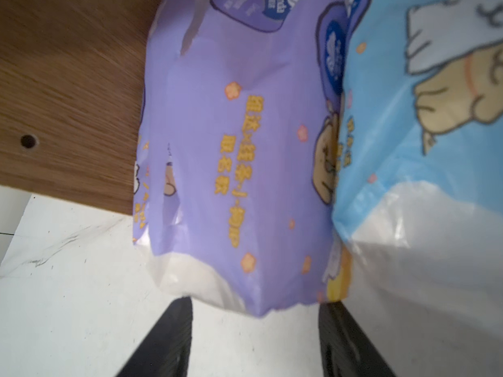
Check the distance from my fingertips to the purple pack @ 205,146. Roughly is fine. I estimate 0.06 m.
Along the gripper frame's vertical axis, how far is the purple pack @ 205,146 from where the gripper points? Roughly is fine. Go 0.05 m up.
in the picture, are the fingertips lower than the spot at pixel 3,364 No.
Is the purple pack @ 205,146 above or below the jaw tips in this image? The purple pack @ 205,146 appears above the jaw tips in the image.
